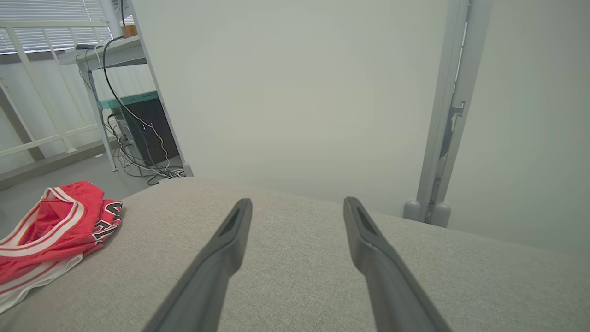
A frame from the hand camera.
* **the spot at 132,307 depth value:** 25.7 centimetres
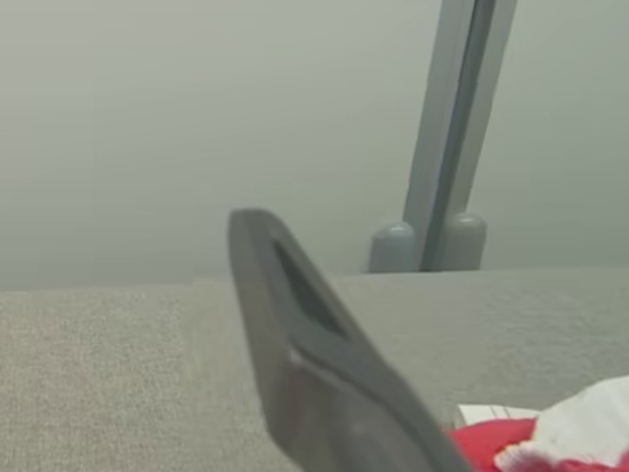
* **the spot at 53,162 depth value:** 63.9 centimetres
